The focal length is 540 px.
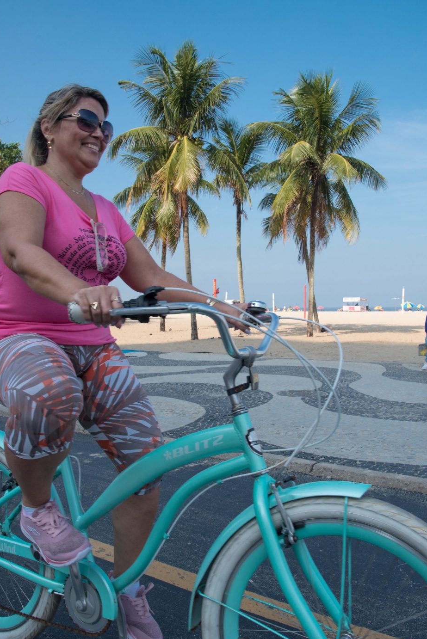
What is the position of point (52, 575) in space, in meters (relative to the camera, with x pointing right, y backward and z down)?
(-0.59, -1.97, 0.94)

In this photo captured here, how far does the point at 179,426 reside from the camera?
582cm

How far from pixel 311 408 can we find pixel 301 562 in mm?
5564

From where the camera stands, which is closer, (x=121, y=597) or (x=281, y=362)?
(x=121, y=597)

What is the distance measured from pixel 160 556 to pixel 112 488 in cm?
140

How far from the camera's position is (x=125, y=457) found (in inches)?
76.6

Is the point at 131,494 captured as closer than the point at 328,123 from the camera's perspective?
Yes

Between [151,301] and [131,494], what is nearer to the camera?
[151,301]

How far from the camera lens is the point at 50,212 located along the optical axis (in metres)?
1.85

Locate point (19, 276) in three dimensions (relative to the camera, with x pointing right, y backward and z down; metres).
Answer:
(-0.62, -1.74, -0.14)

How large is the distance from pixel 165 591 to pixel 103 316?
1.78m

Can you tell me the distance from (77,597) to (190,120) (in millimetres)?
21541

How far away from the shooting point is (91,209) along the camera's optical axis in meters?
2.04

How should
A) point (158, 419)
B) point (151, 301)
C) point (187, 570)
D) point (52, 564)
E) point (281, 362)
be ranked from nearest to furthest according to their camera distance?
1. point (151, 301)
2. point (52, 564)
3. point (187, 570)
4. point (158, 419)
5. point (281, 362)

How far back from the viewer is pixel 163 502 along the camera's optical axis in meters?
3.87

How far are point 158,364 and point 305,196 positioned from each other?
1353cm

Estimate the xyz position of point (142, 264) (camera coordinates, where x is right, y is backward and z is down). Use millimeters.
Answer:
(-297, -2271, -231)

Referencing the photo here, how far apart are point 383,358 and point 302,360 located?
540 inches

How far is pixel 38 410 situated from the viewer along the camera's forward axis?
159 centimetres

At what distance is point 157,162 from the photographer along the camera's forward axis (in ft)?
76.4

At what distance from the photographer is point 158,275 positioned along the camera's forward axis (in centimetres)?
225

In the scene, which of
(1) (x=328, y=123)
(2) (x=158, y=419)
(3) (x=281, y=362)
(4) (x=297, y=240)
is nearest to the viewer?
(2) (x=158, y=419)

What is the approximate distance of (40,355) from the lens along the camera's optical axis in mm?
1682
